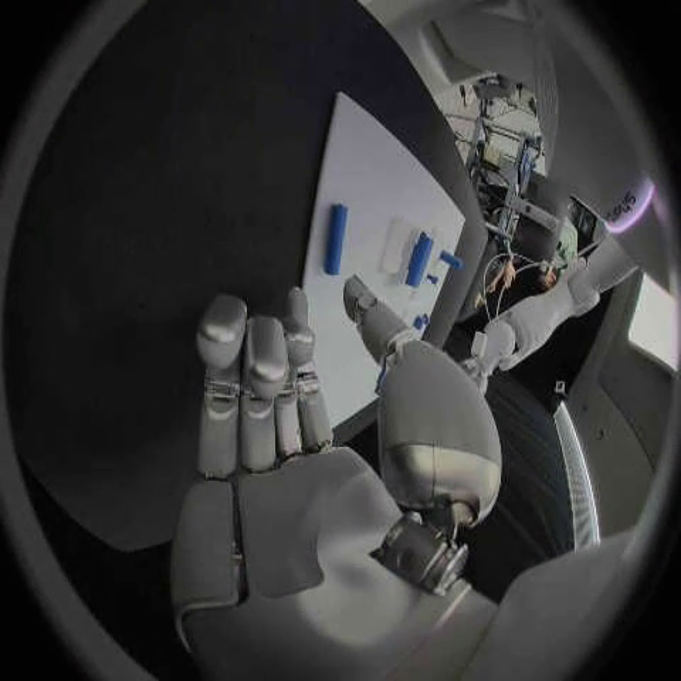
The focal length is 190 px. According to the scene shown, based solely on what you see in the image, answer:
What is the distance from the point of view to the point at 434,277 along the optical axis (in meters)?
0.302

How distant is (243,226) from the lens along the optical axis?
11.9 centimetres

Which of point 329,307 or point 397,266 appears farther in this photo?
point 397,266

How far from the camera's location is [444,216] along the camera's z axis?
272mm

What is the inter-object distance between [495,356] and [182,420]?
1.975ft

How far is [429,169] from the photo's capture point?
198 mm

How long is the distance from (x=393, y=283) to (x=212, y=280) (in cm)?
22.5

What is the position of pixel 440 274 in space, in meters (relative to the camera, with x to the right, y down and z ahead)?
(0.227, -0.114, 0.368)

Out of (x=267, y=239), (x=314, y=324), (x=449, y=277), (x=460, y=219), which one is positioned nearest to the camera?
(x=267, y=239)

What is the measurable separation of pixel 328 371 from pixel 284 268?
5.32 inches

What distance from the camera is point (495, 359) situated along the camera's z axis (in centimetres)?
37.5

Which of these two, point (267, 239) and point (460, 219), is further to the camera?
point (460, 219)

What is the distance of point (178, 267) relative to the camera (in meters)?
0.101

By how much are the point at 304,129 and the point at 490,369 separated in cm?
54.0

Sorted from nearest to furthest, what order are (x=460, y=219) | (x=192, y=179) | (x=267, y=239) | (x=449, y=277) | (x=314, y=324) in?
(x=192, y=179) → (x=267, y=239) → (x=314, y=324) → (x=460, y=219) → (x=449, y=277)

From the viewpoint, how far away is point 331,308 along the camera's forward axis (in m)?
0.208

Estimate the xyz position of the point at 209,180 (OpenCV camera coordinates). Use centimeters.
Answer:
(-8.2, -8.2, 9.0)

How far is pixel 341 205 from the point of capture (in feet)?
0.457

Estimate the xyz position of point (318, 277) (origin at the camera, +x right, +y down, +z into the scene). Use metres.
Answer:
(-0.017, -0.048, 0.177)

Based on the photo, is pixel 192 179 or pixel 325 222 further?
pixel 325 222

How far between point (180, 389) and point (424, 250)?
30.5cm

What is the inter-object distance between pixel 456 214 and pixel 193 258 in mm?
417

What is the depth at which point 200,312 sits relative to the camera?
0.422 ft
